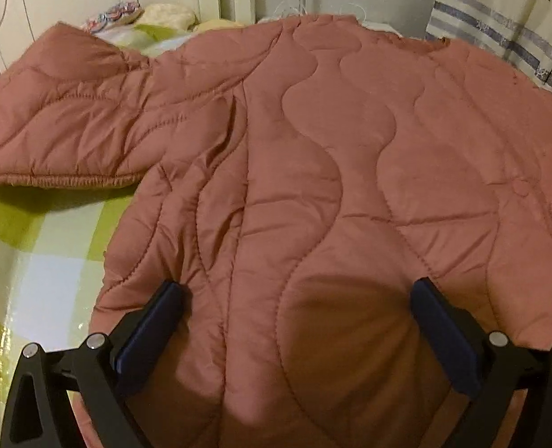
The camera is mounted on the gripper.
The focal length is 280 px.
Input: Which is closest to the camera between the spot at pixel (519, 240) and the spot at pixel (250, 39)?
Output: spot at pixel (519, 240)
Input: Range to the spot at pixel (231, 0)? (Unit: mm) Just the number.
Output: 764
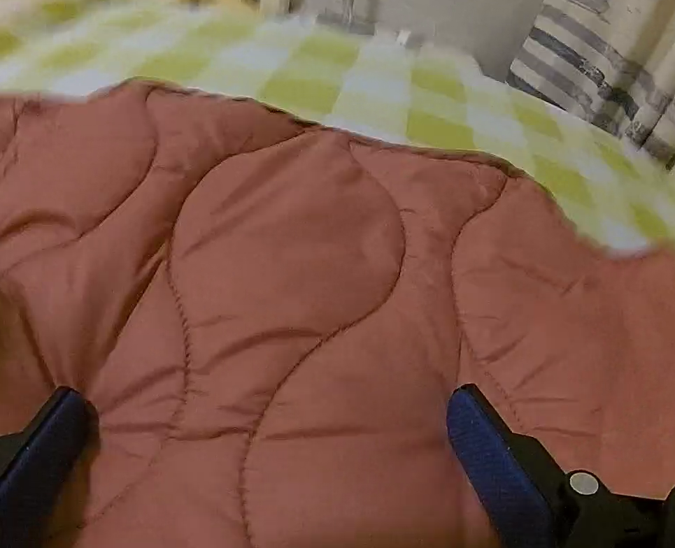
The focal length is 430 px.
Input: Which is closest to the camera between the spot at pixel (495, 170) and the spot at pixel (551, 149)?
Output: spot at pixel (495, 170)
Input: Range to the spot at pixel (63, 302)? (Unit: mm) Just the number.
Output: 112
